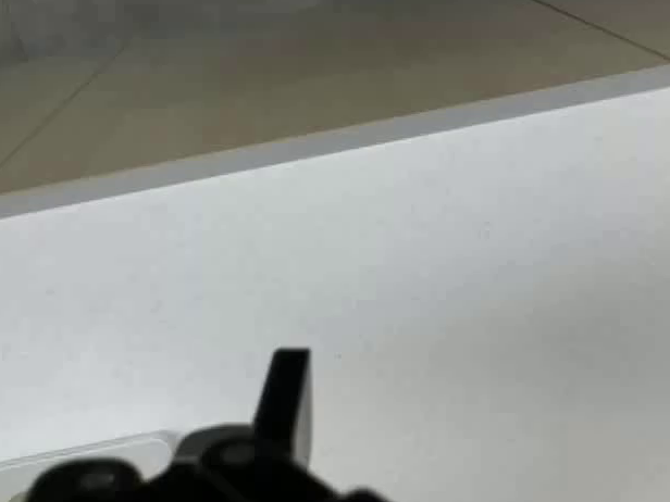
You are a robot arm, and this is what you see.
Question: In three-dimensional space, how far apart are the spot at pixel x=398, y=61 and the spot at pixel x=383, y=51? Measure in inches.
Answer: 1.8 inches.

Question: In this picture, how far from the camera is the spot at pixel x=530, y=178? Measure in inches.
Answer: 17.0 inches.

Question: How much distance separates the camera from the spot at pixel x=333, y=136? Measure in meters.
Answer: 0.439 meters.

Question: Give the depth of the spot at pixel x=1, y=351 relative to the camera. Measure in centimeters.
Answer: 47.2 centimeters.

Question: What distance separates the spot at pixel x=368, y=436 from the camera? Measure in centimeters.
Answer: 50.2 centimeters.

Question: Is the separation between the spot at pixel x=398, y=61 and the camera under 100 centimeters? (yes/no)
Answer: Yes.

